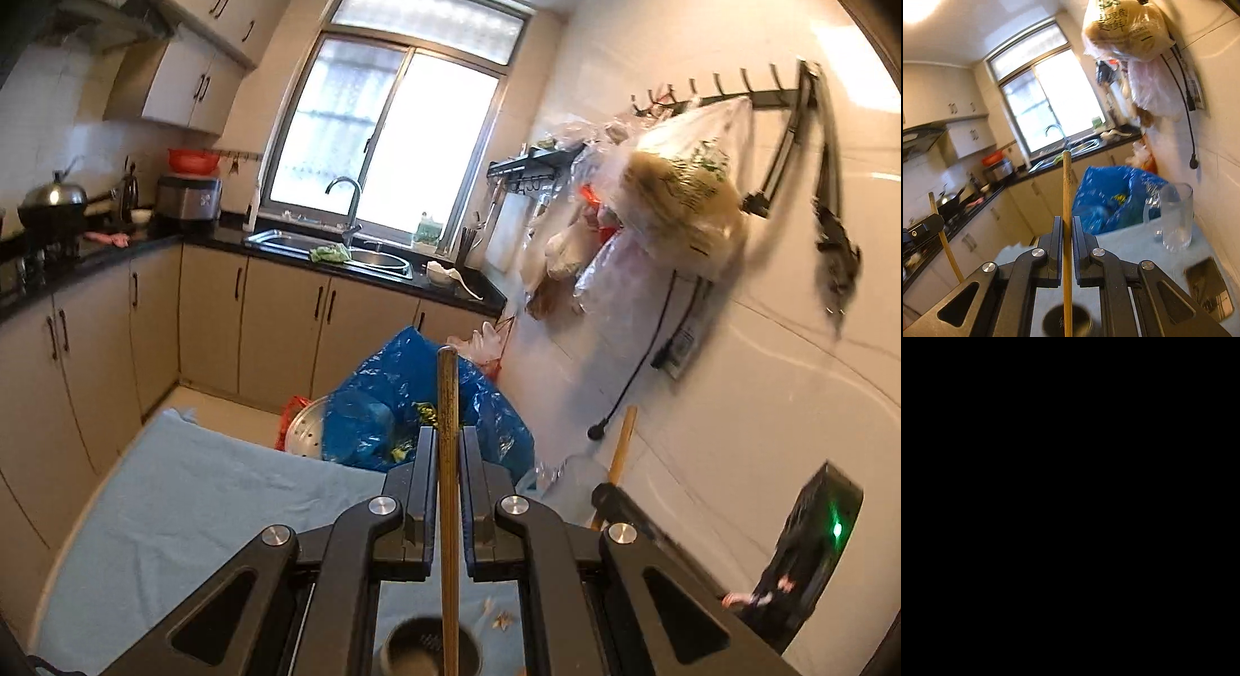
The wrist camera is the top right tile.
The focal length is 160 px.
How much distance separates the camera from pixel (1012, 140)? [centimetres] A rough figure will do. Close to 200 cm.
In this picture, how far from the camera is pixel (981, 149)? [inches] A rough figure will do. Close to 68 in.
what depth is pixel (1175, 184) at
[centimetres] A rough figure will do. Somewhere near 30 cm.
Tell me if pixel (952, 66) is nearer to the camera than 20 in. No
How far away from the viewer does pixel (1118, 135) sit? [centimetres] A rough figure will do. That's 133 cm.
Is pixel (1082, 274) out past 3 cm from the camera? Yes
